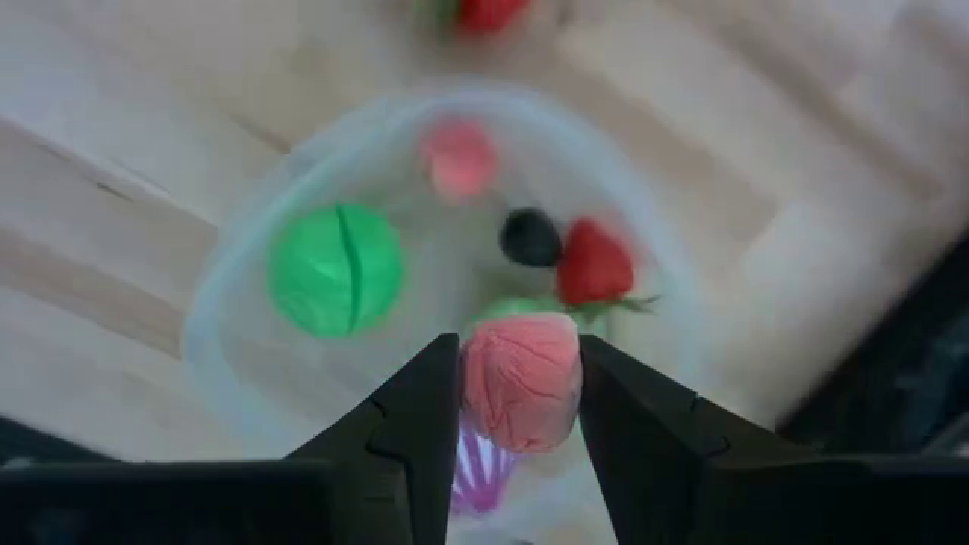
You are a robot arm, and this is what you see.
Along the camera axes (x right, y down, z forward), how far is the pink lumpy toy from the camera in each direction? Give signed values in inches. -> (0.3, 0.8, 3.7)
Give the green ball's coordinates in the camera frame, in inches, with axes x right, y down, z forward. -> (-2.1, -0.1, 6.8)
